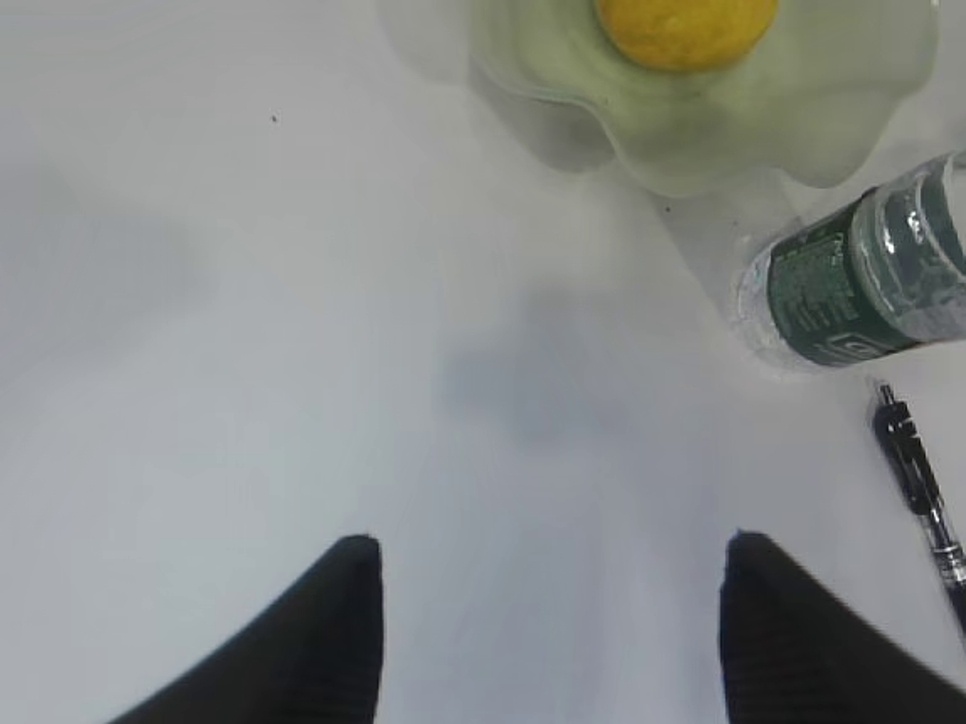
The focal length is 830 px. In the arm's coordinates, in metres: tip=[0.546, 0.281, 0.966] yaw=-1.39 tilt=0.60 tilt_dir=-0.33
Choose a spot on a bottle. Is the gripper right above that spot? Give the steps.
Bottle: at (955, 251)
Going straight down, the gripper lands at: (379, 534)
Offset right in the image ≈ 0.157 m
Offset up in the image ≈ 0.090 m
Image right, in the arm's axes = (cos(yaw), sin(yaw)) = (cos(-1.39), sin(-1.39)) = (0.180, -0.984)
Image up, in the arm's axes = (-sin(yaw), cos(yaw)) = (0.984, 0.180)
Move = offset right × image right + offset up × image up = 0.157 × (0.180, -0.984) + 0.090 × (0.984, 0.180) = (0.117, -0.138) m
New position = tip + move = (0.546, 0.281) + (0.117, -0.138) = (0.663, 0.143) m
Distance to move = √(0.117² + (-0.138)²) = 0.181 m
Lined up (within 0.02 m)? 0.181 ≥ 0.02, so no
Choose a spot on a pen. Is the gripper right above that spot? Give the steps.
Pen: at (896, 430)
Going straight down, the gripper lands at: (379, 534)
Offset right in the image ≈ 0.224 m
Offset up in the image ≈ 0.045 m
Image right, in the arm's axes = (cos(yaw), sin(yaw)) = (cos(-1.39), sin(-1.39)) = (0.180, -0.984)
Image up, in the arm's axes = (-sin(yaw), cos(yaw)) = (0.984, 0.180)
Move = offset right × image right + offset up × image up = 0.224 × (0.180, -0.984) + 0.045 × (0.984, 0.180) = (0.085, -0.212) m
New position = tip + move = (0.546, 0.281) + (0.085, -0.212) = (0.631, 0.069) m
Distance to move = √(0.085² + (-0.212)²) = 0.228 m
Lined up (within 0.02 m)? 0.228 ≥ 0.02, so no
